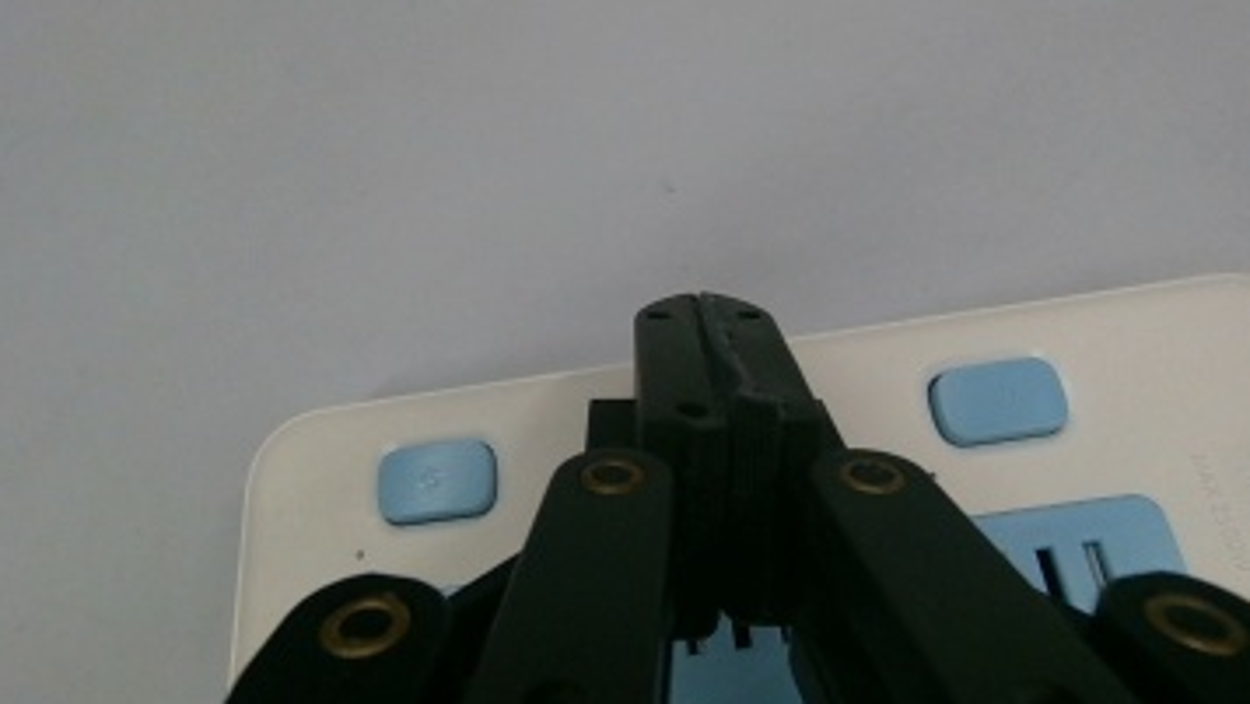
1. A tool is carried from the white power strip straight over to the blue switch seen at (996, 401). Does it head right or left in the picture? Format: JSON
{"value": "left"}
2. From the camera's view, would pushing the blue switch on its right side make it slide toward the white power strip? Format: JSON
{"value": "no"}
